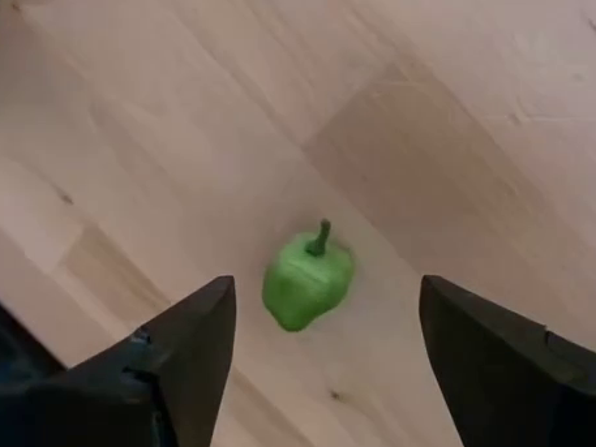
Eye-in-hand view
(1) For my depth test, please say which of pixel [0, 202] and the small green pepper at [308, 276] is the farther object.
Solution: pixel [0, 202]
(2) Find the distance between pixel [50, 132] and the camera. Use centimetres. Round it.
Solution: 20
(3) depth from camera for pixel [549, 319]
Use centimetres. Round it.
Solution: 14
(4) I wonder if pixel [67, 348] is further away from the camera than pixel [154, 125]. (yes/no)
Solution: Yes
(5) how about pixel [175, 289], is it farther than 30cm from the camera
(yes/no)
Solution: No
(6) distance from camera to pixel [256, 245] in centimetres? Round it.
Solution: 18
